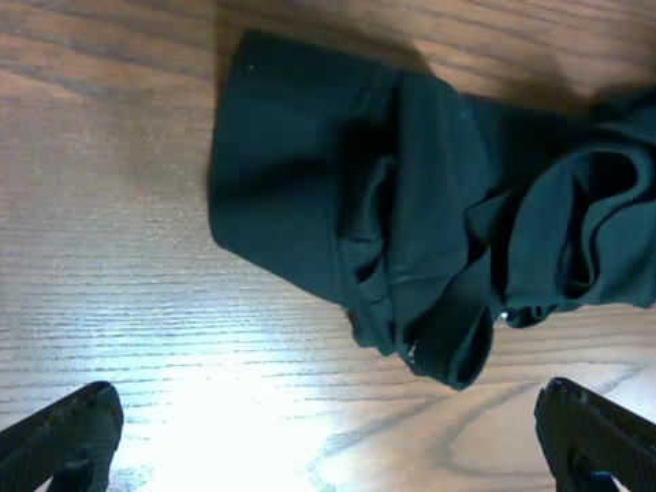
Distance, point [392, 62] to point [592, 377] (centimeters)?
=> 28.1
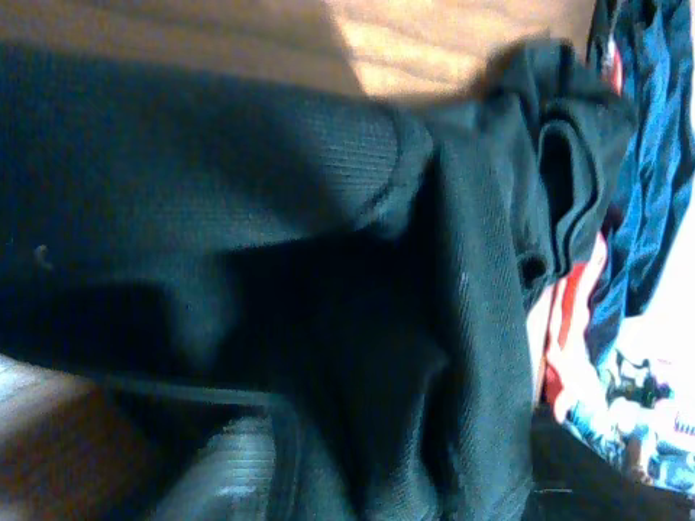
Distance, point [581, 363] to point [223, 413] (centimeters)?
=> 62.4
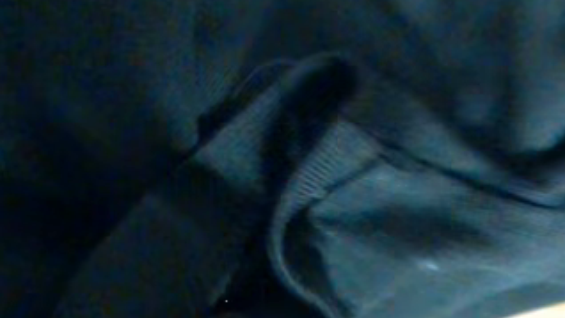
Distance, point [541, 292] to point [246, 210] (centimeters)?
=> 10.7
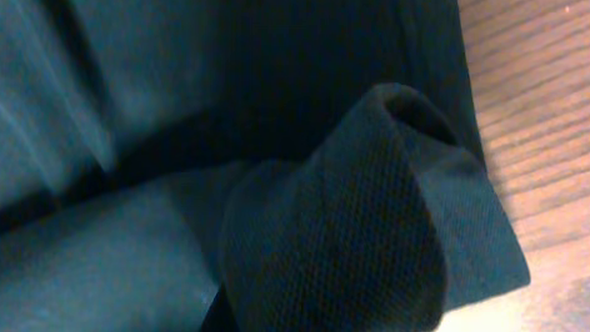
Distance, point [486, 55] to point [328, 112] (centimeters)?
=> 5.4
